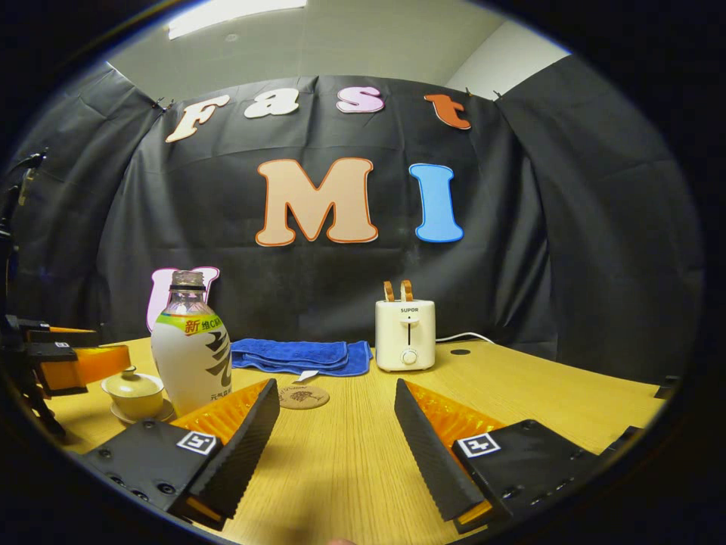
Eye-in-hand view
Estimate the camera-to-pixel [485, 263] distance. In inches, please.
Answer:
Roughly 28.3 inches
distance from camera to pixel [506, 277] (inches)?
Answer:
Roughly 27.8 inches
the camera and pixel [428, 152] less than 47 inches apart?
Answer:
Yes
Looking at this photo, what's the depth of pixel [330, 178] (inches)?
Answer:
Roughly 28.3 inches
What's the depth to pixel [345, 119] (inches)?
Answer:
Roughly 30.6 inches
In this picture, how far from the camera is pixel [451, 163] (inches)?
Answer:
Roughly 30.4 inches
